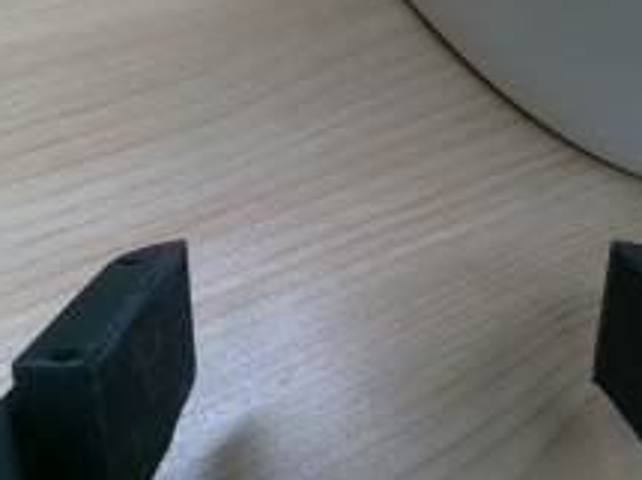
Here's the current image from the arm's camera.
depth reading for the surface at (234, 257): 13.9 centimetres
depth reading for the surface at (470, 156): 15.2 centimetres
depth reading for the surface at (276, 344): 12.6 centimetres
